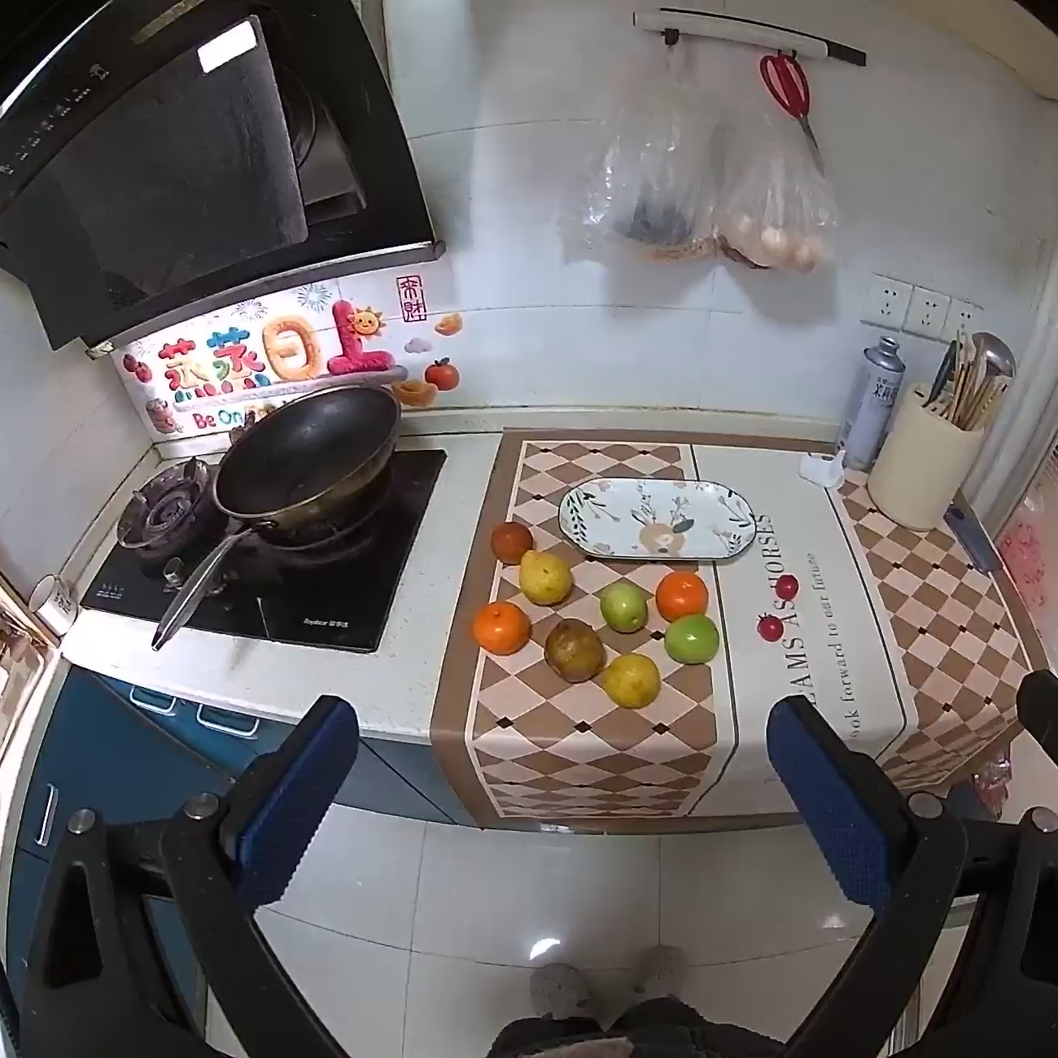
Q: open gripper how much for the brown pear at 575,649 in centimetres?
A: 6.7
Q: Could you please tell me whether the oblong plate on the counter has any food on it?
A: The oblong plate is empty, with no food on it.
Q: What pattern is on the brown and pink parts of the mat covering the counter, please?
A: A checked diamond pattern
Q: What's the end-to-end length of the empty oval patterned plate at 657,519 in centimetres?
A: 28.3
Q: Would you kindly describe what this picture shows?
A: A two-jawed gripper is held in front of a kitchen counter with a pan on a black stove to the left and assorted fruit around a decorated plate on a patterned mat to the right.
